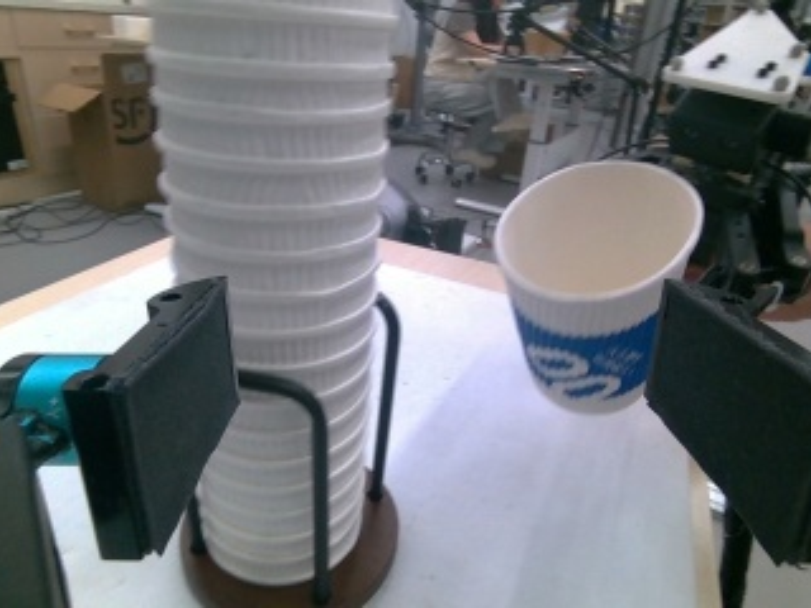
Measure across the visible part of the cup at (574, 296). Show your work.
Physical span ≈ 10.5 cm
Opposite edges: (540, 391), (624, 160)
Span in pixels = √((624 - 540)² + (391 - 160)²) = 246 px
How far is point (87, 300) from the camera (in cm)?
48.2
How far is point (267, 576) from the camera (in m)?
0.241
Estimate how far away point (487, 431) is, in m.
0.368
